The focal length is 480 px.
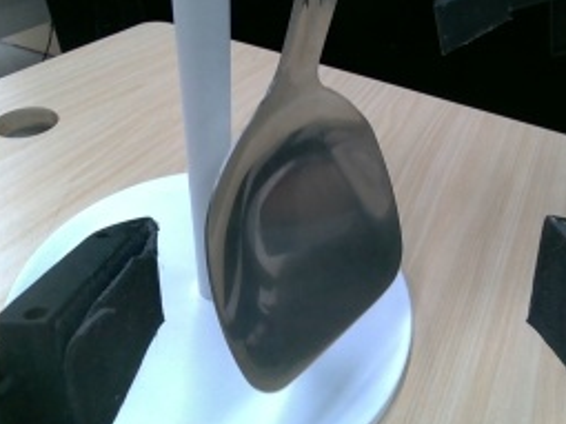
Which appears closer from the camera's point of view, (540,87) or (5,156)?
(5,156)

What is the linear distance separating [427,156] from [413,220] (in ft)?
0.278

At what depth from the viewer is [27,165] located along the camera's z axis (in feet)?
1.170

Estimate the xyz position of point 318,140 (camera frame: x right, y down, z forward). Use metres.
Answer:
(0.012, -0.024, 0.164)

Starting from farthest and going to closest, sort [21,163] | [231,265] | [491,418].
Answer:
1. [21,163]
2. [491,418]
3. [231,265]

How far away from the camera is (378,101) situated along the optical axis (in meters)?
0.458

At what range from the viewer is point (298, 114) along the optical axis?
0.156 meters

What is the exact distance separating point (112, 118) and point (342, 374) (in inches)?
11.69

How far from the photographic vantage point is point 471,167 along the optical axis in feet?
1.252

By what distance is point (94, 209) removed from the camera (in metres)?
0.306

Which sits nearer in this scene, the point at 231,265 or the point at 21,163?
the point at 231,265

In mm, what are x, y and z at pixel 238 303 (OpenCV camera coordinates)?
(-14, 28, 151)

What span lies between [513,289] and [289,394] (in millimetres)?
155

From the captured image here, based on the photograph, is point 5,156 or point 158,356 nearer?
point 158,356

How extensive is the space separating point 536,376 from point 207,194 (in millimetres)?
189

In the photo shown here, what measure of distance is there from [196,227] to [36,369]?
161 mm

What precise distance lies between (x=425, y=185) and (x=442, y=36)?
0.515 feet

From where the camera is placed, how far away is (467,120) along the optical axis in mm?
438

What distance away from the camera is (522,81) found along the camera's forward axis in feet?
3.248

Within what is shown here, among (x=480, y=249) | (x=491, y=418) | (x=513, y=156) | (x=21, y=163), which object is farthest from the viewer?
(x=513, y=156)

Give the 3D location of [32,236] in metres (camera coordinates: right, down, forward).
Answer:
(-0.155, 0.015, 0.303)

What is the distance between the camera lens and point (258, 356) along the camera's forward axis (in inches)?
6.26

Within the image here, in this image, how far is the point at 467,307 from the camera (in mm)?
273
